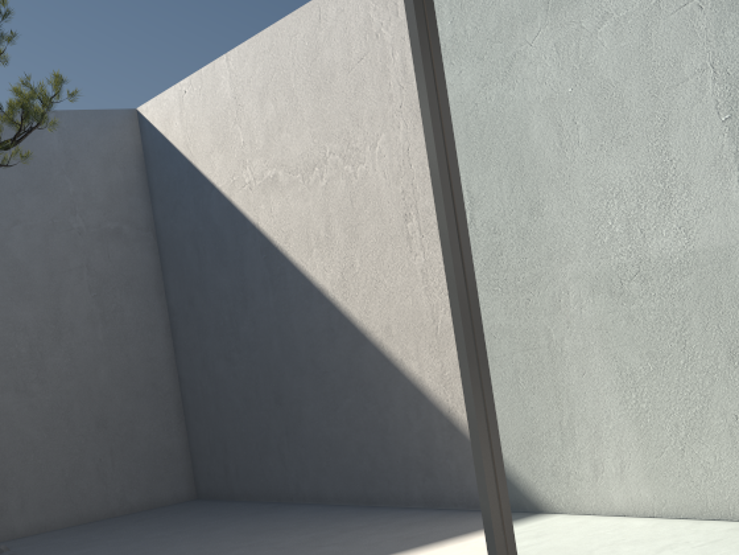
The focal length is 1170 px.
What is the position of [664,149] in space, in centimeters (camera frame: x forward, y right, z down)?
(219, 52, -22)

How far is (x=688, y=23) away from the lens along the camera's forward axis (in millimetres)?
2272

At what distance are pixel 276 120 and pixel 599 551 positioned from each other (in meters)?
5.10

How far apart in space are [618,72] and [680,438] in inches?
25.7

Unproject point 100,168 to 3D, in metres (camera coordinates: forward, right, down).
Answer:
(7.92, -1.83, -0.75)

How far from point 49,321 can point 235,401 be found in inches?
52.9

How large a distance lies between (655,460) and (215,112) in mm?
5608

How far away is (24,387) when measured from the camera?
24.1 feet

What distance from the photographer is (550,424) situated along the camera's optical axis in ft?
6.34

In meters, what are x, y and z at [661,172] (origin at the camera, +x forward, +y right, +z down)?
(2.18, 0.52, -0.18)

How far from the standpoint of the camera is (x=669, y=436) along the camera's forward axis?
2099mm

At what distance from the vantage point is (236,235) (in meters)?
7.25

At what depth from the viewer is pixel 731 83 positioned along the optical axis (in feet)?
7.64

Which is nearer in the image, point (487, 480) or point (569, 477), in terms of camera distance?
point (487, 480)

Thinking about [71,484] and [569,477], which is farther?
[71,484]

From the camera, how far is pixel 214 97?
24.0ft

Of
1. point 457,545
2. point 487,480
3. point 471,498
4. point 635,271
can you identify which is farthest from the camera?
point 471,498

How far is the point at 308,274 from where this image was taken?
6.68 m

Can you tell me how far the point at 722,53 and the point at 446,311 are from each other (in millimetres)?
3513

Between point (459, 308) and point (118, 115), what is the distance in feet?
21.7

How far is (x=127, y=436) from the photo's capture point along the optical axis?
774cm

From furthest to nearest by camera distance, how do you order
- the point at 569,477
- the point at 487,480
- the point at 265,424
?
the point at 265,424, the point at 569,477, the point at 487,480

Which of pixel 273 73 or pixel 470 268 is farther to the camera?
pixel 273 73
